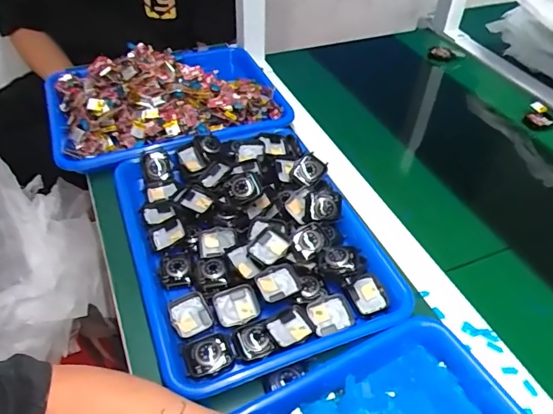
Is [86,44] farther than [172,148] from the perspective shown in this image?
Yes

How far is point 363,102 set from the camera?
43.78 inches

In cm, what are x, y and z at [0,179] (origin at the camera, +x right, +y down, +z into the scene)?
(-47.8, -4.8, 79.6)

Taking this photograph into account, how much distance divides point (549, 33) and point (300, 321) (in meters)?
0.672

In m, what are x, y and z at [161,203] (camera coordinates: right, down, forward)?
(-0.138, -0.004, 0.550)

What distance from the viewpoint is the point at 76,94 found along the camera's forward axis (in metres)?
0.679

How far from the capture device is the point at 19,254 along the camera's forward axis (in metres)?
0.673

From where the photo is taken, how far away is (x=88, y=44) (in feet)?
3.808

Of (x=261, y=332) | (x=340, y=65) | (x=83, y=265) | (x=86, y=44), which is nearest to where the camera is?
(x=261, y=332)

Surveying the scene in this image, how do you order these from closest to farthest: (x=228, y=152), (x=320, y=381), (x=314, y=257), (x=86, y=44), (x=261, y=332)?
(x=320, y=381)
(x=261, y=332)
(x=314, y=257)
(x=228, y=152)
(x=86, y=44)

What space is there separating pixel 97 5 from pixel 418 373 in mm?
1022

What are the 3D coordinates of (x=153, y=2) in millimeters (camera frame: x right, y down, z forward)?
(-257, -428, 962)

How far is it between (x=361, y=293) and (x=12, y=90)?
80.5cm

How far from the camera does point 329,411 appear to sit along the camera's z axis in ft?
1.288

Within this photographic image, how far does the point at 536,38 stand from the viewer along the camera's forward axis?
0.791m

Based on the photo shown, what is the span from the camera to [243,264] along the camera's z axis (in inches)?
19.41

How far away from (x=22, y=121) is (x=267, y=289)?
2.120ft

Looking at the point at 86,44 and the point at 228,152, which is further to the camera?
the point at 86,44

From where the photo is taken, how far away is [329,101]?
1.053m

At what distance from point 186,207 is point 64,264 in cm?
26.1

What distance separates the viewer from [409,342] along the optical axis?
435 mm

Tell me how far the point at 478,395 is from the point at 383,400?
8.3 centimetres
